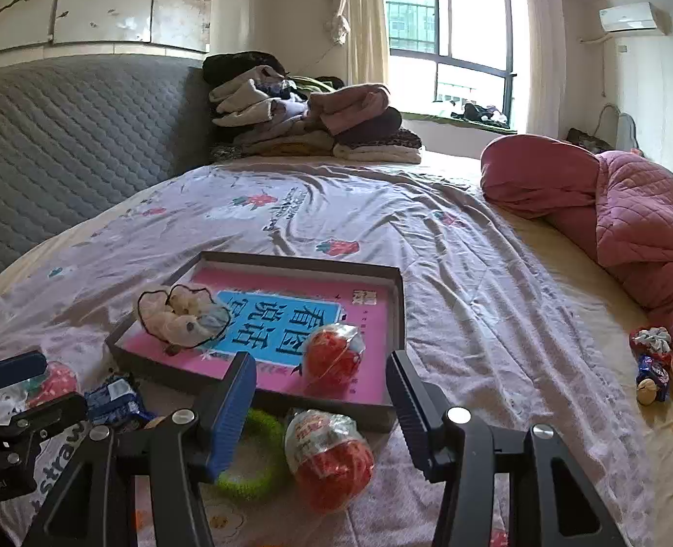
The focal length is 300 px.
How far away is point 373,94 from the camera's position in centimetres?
110.1

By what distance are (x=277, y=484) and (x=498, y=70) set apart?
3.91m

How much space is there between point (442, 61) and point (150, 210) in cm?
341.1

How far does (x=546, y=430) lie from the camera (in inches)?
2.49

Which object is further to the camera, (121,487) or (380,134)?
(380,134)

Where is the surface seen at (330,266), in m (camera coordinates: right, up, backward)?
(-0.008, 0.009, -0.413)

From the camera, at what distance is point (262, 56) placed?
1.21 meters

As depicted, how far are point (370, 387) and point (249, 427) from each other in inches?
4.36

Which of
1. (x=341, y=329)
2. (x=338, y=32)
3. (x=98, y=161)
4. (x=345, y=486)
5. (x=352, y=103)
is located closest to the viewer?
(x=345, y=486)

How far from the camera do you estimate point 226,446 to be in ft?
0.23

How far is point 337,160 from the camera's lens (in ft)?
3.88

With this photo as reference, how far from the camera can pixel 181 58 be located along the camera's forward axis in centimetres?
109.9

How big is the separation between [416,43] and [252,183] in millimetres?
3139

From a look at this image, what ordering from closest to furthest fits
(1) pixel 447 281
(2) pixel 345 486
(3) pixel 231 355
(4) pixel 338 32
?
1. (2) pixel 345 486
2. (3) pixel 231 355
3. (1) pixel 447 281
4. (4) pixel 338 32

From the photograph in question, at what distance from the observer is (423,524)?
0.14m

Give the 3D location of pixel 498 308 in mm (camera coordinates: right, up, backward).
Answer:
(221, -47, -364)

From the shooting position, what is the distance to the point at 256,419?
20.0 cm

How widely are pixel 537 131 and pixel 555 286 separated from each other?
2641mm

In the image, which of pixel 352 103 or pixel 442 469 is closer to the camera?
pixel 442 469

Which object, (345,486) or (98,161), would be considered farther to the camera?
(98,161)

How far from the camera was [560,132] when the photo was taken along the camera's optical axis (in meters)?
2.10

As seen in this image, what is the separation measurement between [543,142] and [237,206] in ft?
2.76

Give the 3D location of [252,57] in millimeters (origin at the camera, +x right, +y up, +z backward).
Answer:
(-407, 1096, -1184)
